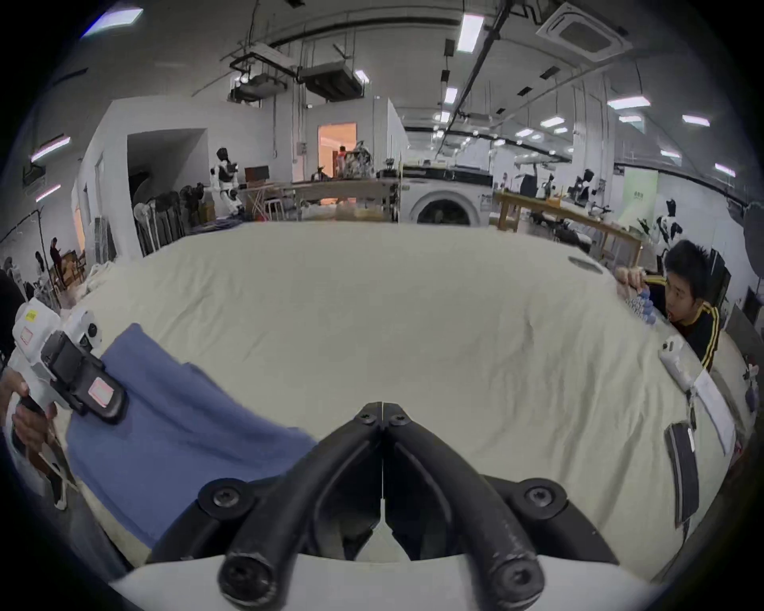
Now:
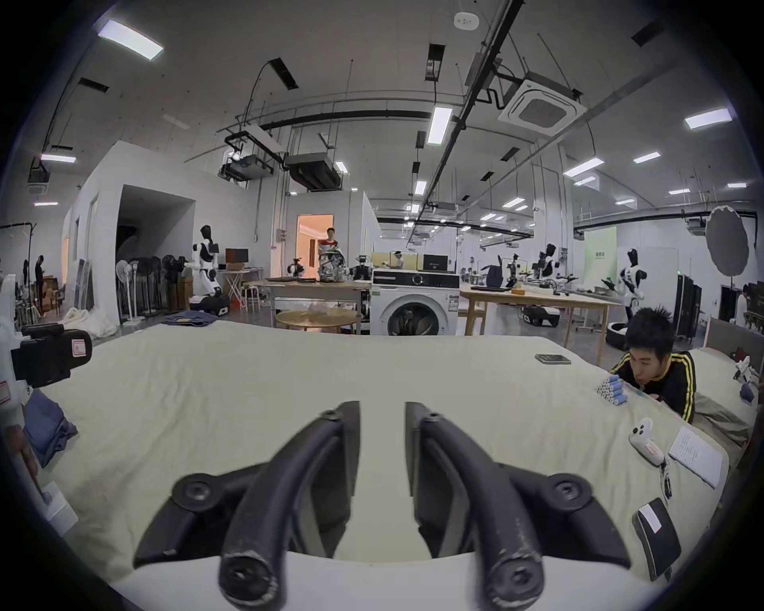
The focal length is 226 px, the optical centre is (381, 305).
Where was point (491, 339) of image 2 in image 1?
[522, 238]
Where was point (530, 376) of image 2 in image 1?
[562, 271]
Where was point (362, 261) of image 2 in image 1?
[389, 164]
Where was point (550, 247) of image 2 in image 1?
[588, 173]
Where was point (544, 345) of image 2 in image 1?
[575, 253]
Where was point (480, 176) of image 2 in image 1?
[517, 90]
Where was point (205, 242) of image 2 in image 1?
[223, 164]
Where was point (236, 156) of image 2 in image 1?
[245, 79]
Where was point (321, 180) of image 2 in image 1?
[341, 89]
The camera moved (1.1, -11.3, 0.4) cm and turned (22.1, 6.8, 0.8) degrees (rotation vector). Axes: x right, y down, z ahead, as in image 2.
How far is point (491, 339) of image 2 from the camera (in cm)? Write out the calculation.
Match in image 1: (522, 238)
Lens distortion: too large to triangulate
Depth ≈ 96.6 cm
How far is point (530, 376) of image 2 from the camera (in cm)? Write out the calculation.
Match in image 1: (562, 271)
Lens distortion: too large to triangulate
Depth ≈ 59.0 cm
